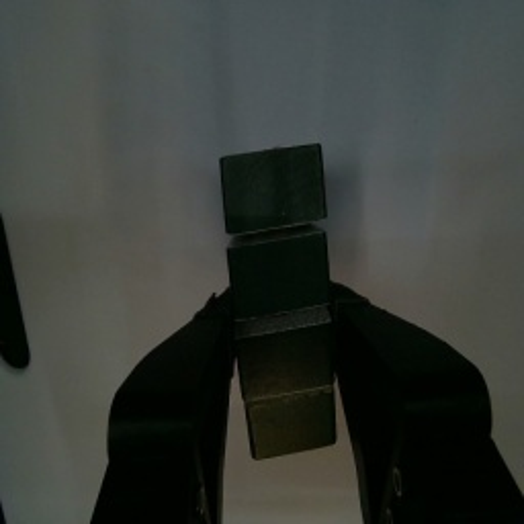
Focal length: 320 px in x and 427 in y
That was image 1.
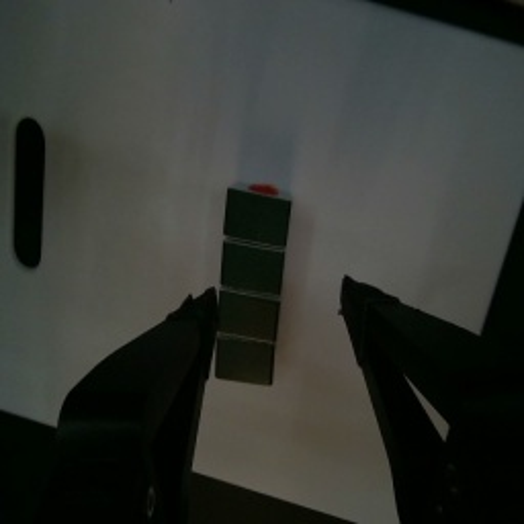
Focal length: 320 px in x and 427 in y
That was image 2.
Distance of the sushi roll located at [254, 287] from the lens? 179 mm.
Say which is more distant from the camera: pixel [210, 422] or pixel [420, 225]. Pixel [210, 422].
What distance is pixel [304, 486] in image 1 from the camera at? 175 mm.
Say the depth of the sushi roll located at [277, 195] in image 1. 96 mm.
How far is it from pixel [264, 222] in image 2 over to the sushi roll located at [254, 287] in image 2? 28 mm.
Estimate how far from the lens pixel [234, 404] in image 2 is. 230 mm.
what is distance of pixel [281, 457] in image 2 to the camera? 234 mm.
